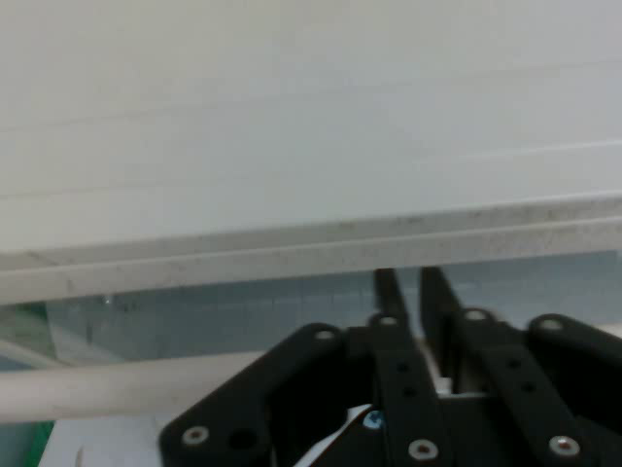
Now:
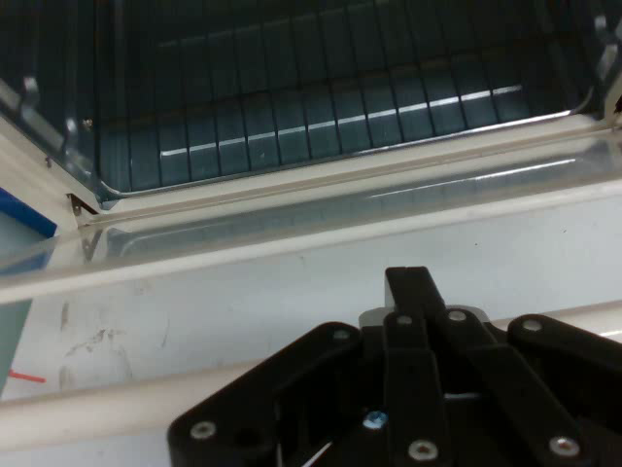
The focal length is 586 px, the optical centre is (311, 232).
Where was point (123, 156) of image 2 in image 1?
[154, 312]
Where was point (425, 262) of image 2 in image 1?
hidden
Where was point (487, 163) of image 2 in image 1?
hidden
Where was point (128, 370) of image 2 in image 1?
out of view
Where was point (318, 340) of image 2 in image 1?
on the gripper
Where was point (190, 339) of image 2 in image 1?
out of view
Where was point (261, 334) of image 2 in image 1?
out of view
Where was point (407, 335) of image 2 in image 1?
on the gripper
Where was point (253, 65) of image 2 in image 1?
hidden
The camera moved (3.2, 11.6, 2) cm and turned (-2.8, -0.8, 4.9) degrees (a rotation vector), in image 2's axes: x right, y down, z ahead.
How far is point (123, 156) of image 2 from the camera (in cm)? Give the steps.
Same point in image 1: (154, 312)
Lens distortion: small
With the camera's turn undone = (154, 312) rotated by (2.8, 0.8, -4.9) degrees = (170, 295)
Shift in y = 295 − 156 = 139 px
Pixels from centre = 295 − 232 = 63 px
Depth = (focal length × move down − pixels from centre × move ahead) ÷ shift = (586 × 11.6 − 63 × 2) ÷ 139 = (6797.6 − 126) ÷ 139 = 6671.6 ÷ 139 = 48.0 cm
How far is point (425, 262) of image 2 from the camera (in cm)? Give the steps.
Same point in image 1: hidden, so can't triangulate
Depth ≈ 46.0 cm
